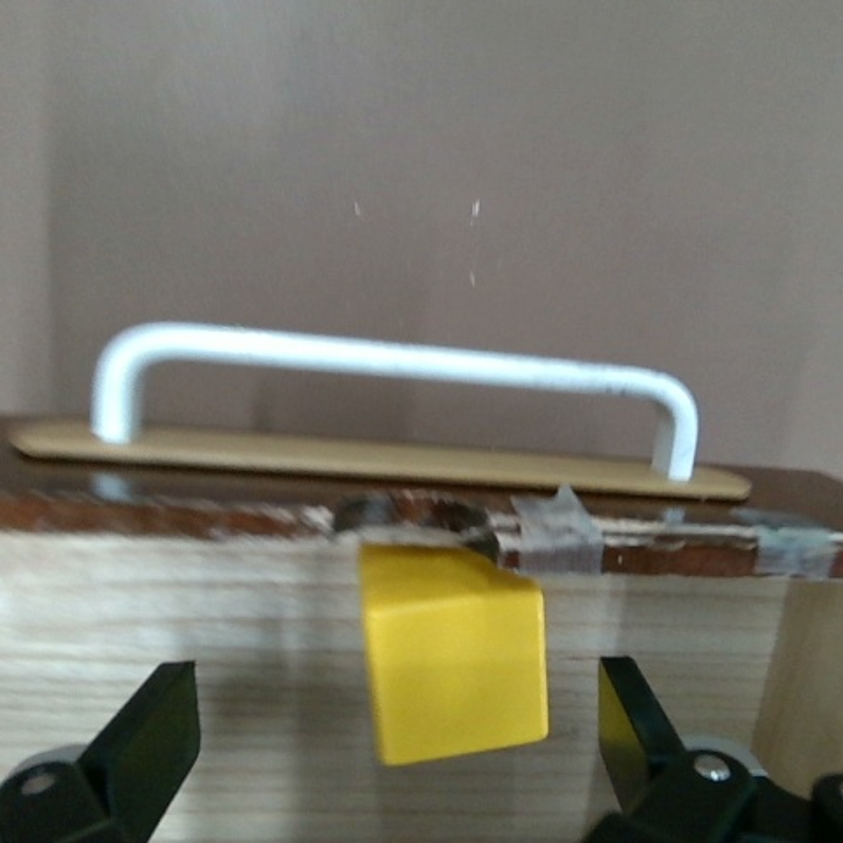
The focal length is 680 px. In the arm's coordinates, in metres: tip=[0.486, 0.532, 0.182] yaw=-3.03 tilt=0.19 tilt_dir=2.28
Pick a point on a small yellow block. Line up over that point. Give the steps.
Small yellow block: at (453, 624)
Where the gripper would land: (399, 662)
Error right in the image: about 0.014 m
Error up in the image: about 0.008 m
Image right, in the arm's axes = (cos(yaw), sin(yaw)) = (cos(-3.03), sin(-3.03)) = (-0.994, -0.111)
Image up, in the arm's axes = (-sin(yaw), cos(yaw)) = (0.111, -0.994)
Move = error right * image right + error up * image up = 0.014 * (-0.994, -0.111) + 0.008 * (0.111, -0.994) = (-0.013, -0.010) m
New position = tip + move = (0.486, 0.532) + (-0.013, -0.010) = (0.473, 0.522) m
Distance to move = sqrt((-0.013)^2 + (-0.010)^2) = 0.016 m
Already lined up (within 0.02 m)? 0.016 < 0.02, so yes
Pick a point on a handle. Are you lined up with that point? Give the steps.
Handle: at (143, 346)
Where the gripper would land: (399, 662)
Error right in the image: about -0.060 m
Error up in the image: about 0.076 m
Image right, in the arm's axes = (cos(yaw), sin(yaw)) = (cos(-3.03), sin(-3.03)) = (-0.994, -0.111)
Image up, in the arm's axes = (-sin(yaw), cos(yaw)) = (0.111, -0.994)
Move = error right * image right + error up * image up = -0.060 * (-0.994, -0.111) + 0.076 * (0.111, -0.994) = (0.068, -0.069) m
New position = tip + move = (0.486, 0.532) + (0.068, -0.069) = (0.554, 0.463) m
Distance to move = sqrt(0.068^2 + (-0.069)^2) = 0.097 m
Lined up (within 0.02 m)? 0.097 >= 0.02, so no
